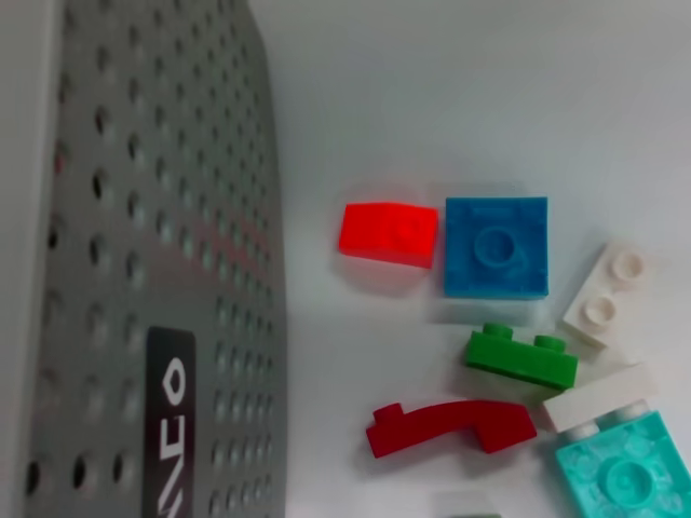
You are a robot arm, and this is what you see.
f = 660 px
If you measured straight from the red block at pixel (389, 232) to the spot at (404, 91) with a ruler, what would you get, in mm? A rough figure will do. Say it as you would aloud.
Fifty-nine millimetres
If you measured straight from the spot at (17, 487) to the spot at (582, 380) with a ruler, what would you get, in mm? A rough figure will do. Say it as you would aloud.
One hundred seventy-seven millimetres
If you measured straight from the spot at (153, 182) to the spot at (538, 404) with a ruler, what would you get, in mm? A rough figure will do. Say it as you would aloud.
One hundred forty-two millimetres
If you measured straight from the spot at (514, 245) to the spot at (463, 370) with a ruler, what would you get, in mm? A rough figure will do. Say it as you would aloud.
Forty-three millimetres
What's the depth of the red block at pixel (389, 232) in this frame, in mm? A rough figure will do. Say it as you would aloud.
Two hundred eleven millimetres
What margin of depth does the spot at (538, 404) have over the spot at (153, 182), in mm? A rough figure will do. Say it as you would aloud.
Eighty-eight millimetres
From the camera, how far is the spot at (404, 91), in mm? A rough figure will do. Say it as you would aloud.
Two hundred thirty-eight millimetres
